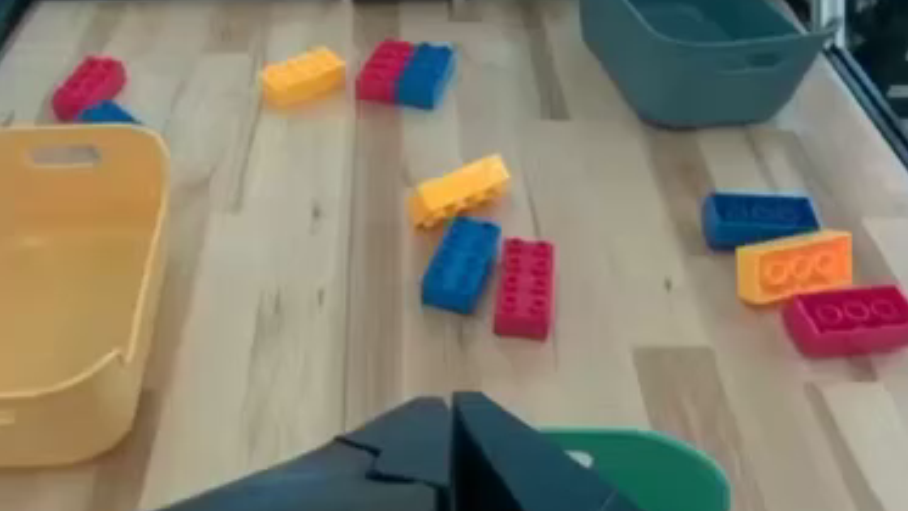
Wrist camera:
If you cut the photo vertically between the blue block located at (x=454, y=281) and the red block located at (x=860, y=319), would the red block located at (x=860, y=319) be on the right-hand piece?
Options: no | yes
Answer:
yes
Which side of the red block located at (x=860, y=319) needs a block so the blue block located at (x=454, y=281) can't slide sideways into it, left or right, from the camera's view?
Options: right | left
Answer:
left
